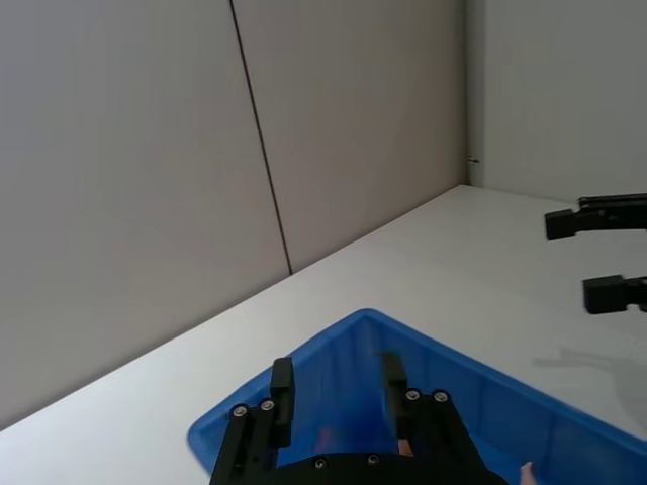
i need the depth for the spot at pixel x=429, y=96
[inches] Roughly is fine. About 27 in.
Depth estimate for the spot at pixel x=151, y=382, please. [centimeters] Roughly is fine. About 40 cm.
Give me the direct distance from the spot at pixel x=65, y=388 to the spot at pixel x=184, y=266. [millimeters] About 168 mm.
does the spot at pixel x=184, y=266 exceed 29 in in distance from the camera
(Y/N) N.
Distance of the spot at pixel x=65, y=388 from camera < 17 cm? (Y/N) N.
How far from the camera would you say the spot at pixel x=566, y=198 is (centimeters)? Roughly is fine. About 66 cm.
